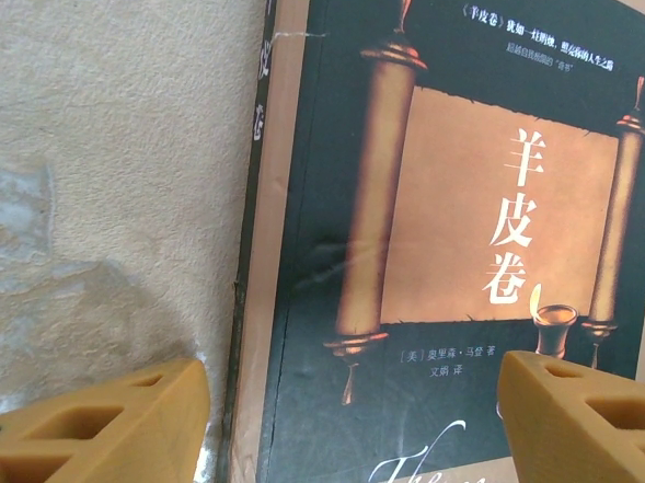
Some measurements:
### sideways offset the cover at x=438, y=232 vs gripper
a) left by 21 mm
b) right by 21 mm
b)

### How far in the gripper's pointing direction does the cover lie beyond the fingertips?
a) 86 mm
b) 27 mm
c) 48 mm
b)

### Along the tool's up/down axis, how far is the cover from the gripper's pointing line?
a) up by 22 mm
b) down by 22 mm
a)

